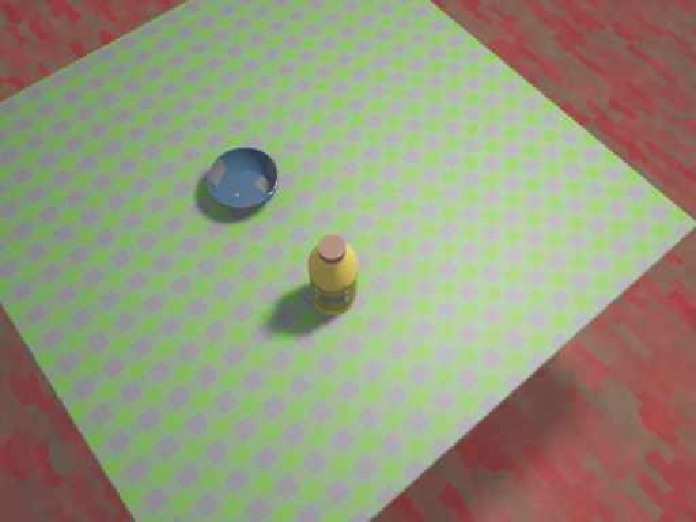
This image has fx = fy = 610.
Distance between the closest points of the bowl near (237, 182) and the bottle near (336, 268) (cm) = 12
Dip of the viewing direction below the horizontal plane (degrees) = 65
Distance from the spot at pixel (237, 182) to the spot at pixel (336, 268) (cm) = 26
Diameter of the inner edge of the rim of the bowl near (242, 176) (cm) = 9
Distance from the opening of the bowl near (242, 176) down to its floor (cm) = 3
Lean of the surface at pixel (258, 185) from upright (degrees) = 89
